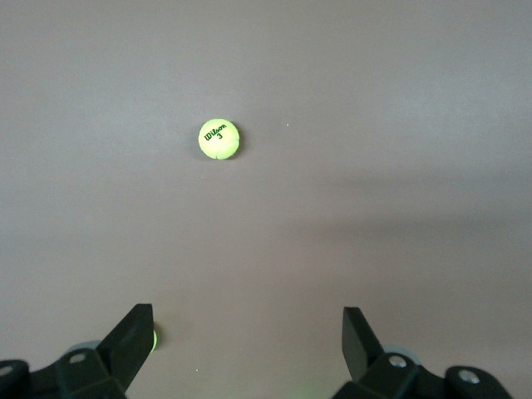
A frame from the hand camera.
- Could you estimate how far the ball @ (x=219, y=139) is from the fingertips of the gripper? Answer in a sentence.
- From the fingertips, the distance to the ball @ (x=219, y=139) comes to 40.4 cm.
